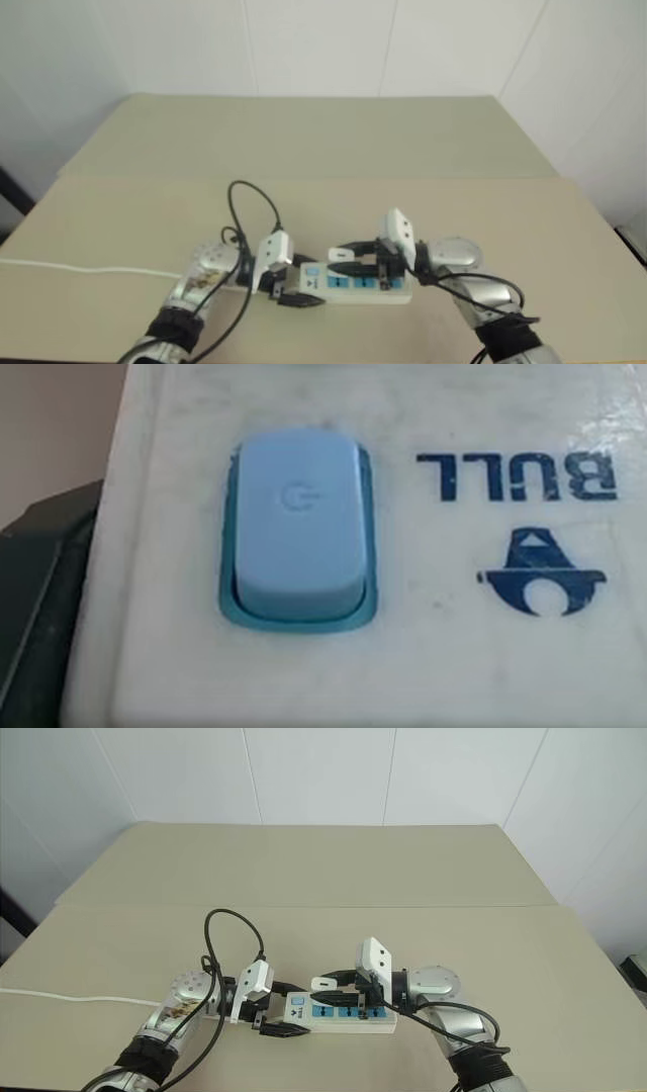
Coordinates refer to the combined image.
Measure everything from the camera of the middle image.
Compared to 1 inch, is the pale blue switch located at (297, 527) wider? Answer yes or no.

No.

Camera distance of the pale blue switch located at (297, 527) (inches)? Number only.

2.9

